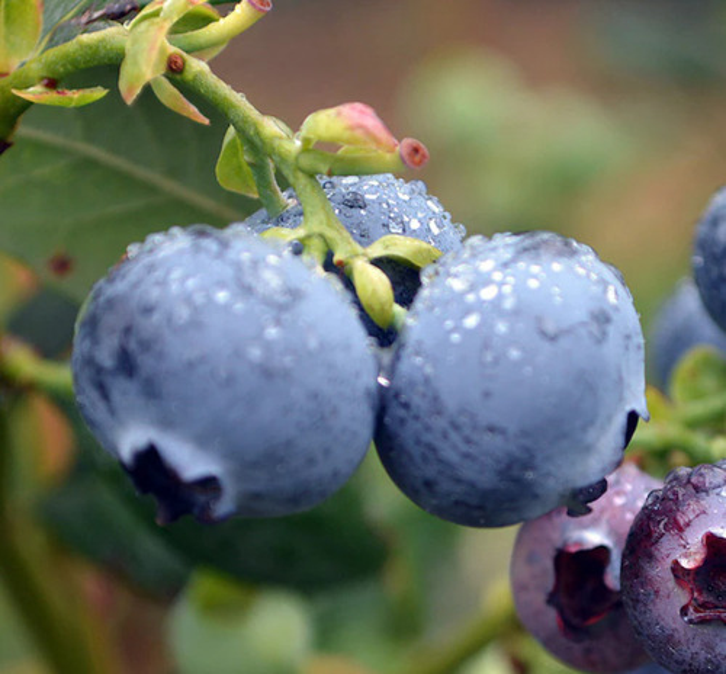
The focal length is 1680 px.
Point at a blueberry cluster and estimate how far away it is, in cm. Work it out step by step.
Location: (417, 390)
Edges: (86, 307), (652, 481)
Size in pixels = sqrt((652 - 86)^2 + (481 - 307)^2) = 592 px
Physical size ≈ 3.0 cm
Distance = focal length * physical size / size in pixels = 1680 * 3.0 / 592 = 8.5 cm
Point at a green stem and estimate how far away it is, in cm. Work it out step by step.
Location: (273, 150)
Edges: (189, 57), (357, 253)
Size in pixels = sqrt((357 - 189)^2 + (253 - 57)^2) = 258 px
Physical size ≈ 1.4 cm
Distance = focal length * physical size / size in pixels = 1680 * 1.4 / 258 = 9.1 cm
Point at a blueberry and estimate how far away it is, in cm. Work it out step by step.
Location: (224, 375)
Edges: (96, 285), (355, 468)
Size in pixels = sqrt((355 - 96)^2 + (468 - 285)^2) = 317 px
Physical size ≈ 1.5 cm
Distance = focal length * physical size / size in pixels = 1680 * 1.5 / 317 = 7.9 cm
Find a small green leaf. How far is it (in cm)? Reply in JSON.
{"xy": [349, 128], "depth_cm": 8.9}
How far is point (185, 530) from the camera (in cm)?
13.4
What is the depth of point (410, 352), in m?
0.085
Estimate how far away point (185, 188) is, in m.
0.121
